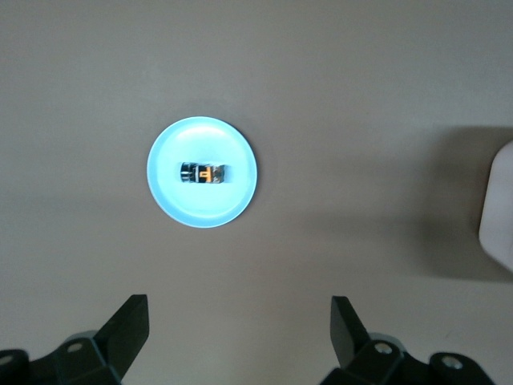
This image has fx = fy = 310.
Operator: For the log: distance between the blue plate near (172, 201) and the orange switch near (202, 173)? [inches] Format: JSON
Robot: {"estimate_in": 3.5}
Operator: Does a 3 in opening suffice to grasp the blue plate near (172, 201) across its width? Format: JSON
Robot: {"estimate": false}
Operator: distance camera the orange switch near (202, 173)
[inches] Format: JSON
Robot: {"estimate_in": 19.4}
